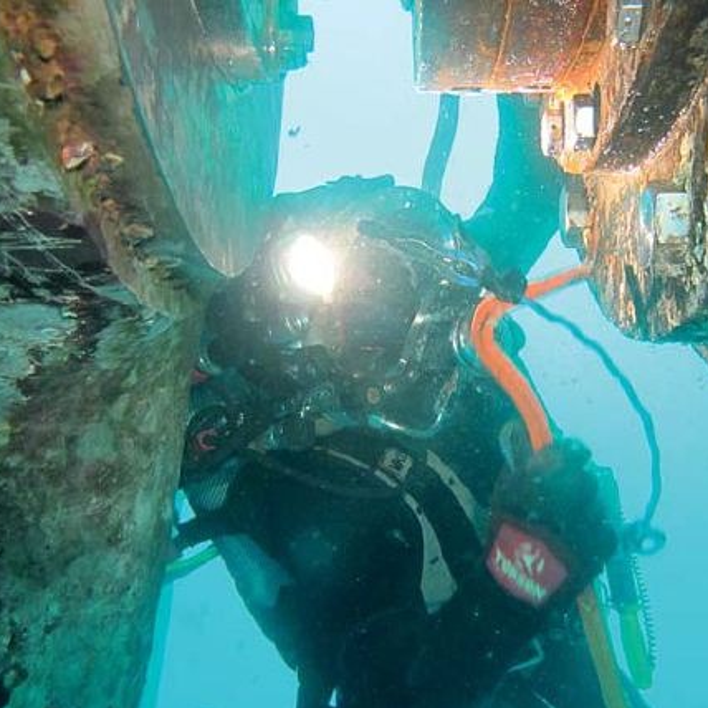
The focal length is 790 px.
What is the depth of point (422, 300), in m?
1.000
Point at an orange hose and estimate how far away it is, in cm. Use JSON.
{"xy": [507, 366], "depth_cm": 103.9}
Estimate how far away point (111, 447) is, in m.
0.534
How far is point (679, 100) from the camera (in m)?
0.466
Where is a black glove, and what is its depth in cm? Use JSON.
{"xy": [548, 526], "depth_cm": 88.2}
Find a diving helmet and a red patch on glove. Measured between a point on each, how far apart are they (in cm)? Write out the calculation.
Diving helmet: pixel (361, 303), depth ≈ 97.7 cm
Red patch on glove: pixel (525, 566), depth ≈ 87.9 cm
Gap across the image ≈ 35.7 cm
Depth gap = 97.7 - 87.9 = 9.8 cm
Total distance = √(gap across the image² + depth gap²) = √(35.7² + 9.8²) = 37.0 cm
